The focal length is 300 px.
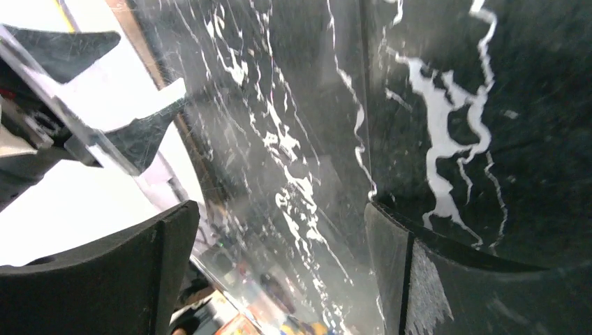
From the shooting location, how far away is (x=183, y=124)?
0.352 meters

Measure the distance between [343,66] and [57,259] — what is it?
0.108m

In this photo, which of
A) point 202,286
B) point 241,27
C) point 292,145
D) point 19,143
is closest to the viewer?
point 241,27

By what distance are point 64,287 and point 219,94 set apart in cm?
18.2

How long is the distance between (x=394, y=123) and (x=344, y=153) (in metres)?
0.038

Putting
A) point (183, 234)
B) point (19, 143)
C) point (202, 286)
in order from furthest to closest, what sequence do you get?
point (202, 286)
point (19, 143)
point (183, 234)

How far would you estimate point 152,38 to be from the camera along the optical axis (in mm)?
271

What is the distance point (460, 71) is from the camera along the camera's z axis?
0.275 feet

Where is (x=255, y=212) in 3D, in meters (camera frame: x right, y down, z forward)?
(-0.043, 0.045, 0.323)

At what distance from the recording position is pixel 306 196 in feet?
0.673

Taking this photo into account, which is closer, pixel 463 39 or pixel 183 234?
pixel 463 39

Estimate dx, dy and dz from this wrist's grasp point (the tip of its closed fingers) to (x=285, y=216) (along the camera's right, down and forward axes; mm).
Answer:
(-1, 21, 108)

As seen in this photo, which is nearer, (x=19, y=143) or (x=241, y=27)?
(x=241, y=27)

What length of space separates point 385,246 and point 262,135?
118 millimetres

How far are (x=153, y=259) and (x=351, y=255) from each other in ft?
0.441

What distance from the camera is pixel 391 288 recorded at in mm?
111

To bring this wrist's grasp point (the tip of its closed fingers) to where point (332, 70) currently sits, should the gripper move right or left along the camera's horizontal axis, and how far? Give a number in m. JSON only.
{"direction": "right", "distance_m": 0.022}

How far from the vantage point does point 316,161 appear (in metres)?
0.170

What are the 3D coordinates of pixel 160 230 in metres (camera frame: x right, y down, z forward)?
(-0.047, 0.021, 0.105)

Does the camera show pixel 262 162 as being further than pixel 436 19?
Yes

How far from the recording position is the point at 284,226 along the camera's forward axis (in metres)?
0.277

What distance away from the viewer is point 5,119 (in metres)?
0.204

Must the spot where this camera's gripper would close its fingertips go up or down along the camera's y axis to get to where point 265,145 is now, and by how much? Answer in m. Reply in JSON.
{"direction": "up", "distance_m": 0.035}

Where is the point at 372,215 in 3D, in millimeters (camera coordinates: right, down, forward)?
(34, 20, 136)

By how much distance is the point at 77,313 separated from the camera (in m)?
0.065

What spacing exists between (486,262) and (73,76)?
0.361 metres

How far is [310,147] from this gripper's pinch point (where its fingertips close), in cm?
3.8
